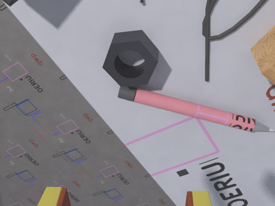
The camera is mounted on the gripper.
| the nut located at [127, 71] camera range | 256 millimeters |
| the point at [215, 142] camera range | 308 millimeters |
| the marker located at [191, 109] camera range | 272 millimeters |
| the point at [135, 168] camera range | 1587 millimeters |
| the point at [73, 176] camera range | 1662 millimeters |
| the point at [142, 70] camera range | 250 millimeters |
